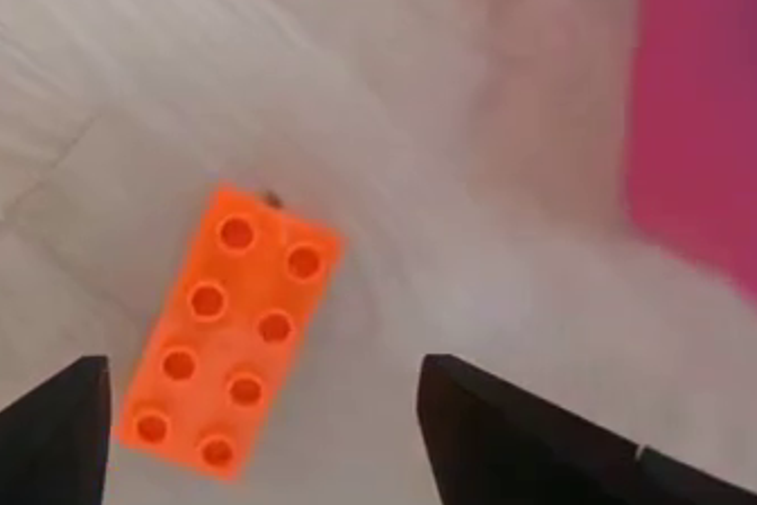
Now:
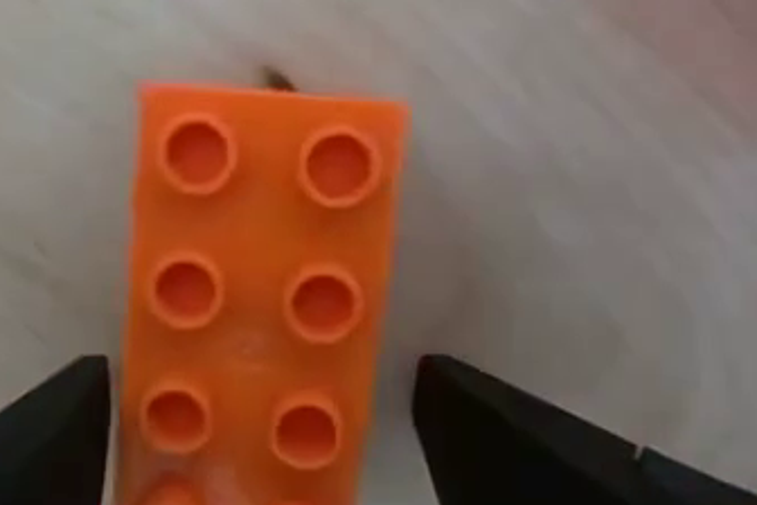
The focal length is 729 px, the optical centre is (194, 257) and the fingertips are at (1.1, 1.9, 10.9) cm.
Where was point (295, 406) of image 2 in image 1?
[244, 377]
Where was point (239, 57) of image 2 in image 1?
[258, 187]
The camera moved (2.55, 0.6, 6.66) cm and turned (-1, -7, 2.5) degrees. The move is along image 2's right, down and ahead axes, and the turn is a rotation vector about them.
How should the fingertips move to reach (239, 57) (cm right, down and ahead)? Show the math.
In image 1: (258, 187)
Lens distortion: small
Corrected for the turn = (258, 187) rotated by (1, 7, -2.5) degrees = (346, 168)
Parallax in y = 168 - 57 = 111 px
Pixels from centre = 168 - 257 = -89 px
Depth = (focal length × move down - pixels from centre × move ahead) / parallax = (729 × 0.6 - (-89) × 6.66) / 111 = (437.4 - (-592.74)) / 111 = 1030.14 / 111 = 9.3 cm
Right of the camera = (x - centre x) × depth / focal length = (239 - 194) × 9.3 / 729 = 0.6 cm
Down from the camera = (y - centre y) × depth / focal length = (57 - 257) × 9.3 / 729 = -2.6 cm
Offset = (right, down, depth) - fingertips = (0.6, -2.6, 9.3) - (1.1, 1.9, 10.9) = (-0.5, -4.5, -1.6) cm
Between the fingers? no
